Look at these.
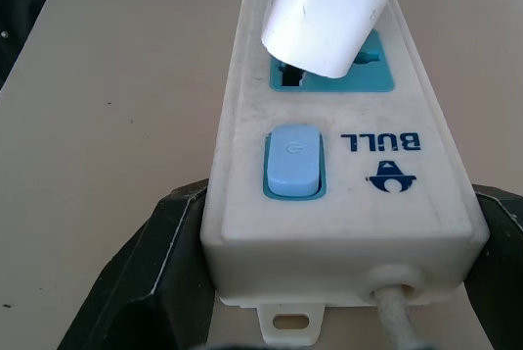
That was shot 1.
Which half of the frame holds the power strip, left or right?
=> right
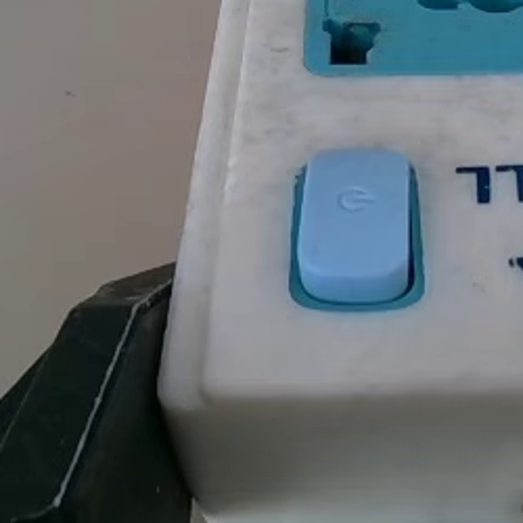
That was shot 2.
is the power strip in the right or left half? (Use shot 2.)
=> right
